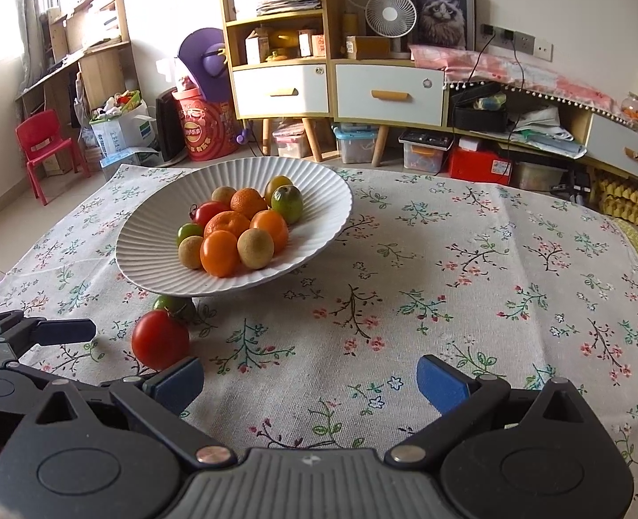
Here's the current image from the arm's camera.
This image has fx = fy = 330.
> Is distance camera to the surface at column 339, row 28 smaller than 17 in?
no
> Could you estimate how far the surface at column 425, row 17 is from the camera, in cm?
96.4 cm
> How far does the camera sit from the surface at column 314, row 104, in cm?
109.5 cm
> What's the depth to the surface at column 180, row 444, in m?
0.054 m
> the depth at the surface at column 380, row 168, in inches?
47.1 in
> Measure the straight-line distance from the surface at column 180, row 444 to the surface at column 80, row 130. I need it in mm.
2133 mm
